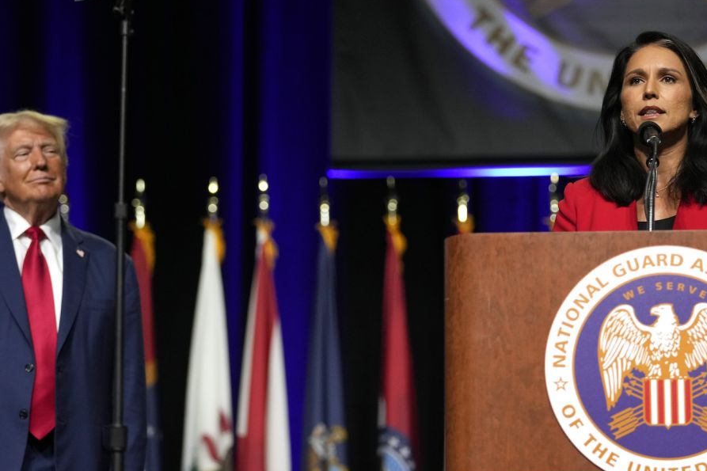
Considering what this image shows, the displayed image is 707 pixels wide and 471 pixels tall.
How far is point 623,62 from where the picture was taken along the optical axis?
213 inches

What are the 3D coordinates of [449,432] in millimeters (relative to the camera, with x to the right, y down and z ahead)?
(133, 274, 3726)

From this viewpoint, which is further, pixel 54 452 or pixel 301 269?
pixel 301 269

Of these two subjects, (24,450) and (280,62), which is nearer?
(24,450)

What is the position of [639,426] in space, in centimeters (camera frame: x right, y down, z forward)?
(37, 25, 352)

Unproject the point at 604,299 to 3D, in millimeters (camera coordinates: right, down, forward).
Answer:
(336, 86, 3590)

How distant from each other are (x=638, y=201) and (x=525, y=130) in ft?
16.4

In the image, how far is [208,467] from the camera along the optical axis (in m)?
10.3

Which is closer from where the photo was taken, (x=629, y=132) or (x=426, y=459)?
(x=629, y=132)

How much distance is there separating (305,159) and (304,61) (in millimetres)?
489

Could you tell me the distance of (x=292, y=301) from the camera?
11213 mm

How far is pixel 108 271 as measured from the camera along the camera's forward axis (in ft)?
21.3

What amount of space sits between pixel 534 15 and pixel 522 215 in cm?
134

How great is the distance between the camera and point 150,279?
10.5 metres

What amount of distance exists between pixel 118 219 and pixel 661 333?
1145 mm

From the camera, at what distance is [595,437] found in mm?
3538

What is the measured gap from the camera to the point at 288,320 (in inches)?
441

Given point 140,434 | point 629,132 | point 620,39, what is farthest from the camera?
point 620,39

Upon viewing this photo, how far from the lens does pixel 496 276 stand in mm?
3675

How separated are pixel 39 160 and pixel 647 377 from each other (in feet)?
10.4

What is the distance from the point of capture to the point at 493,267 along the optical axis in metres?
3.69

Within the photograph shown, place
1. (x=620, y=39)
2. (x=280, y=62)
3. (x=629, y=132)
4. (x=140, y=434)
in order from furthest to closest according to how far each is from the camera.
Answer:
(x=280, y=62), (x=620, y=39), (x=140, y=434), (x=629, y=132)

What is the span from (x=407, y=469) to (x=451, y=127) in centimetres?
133
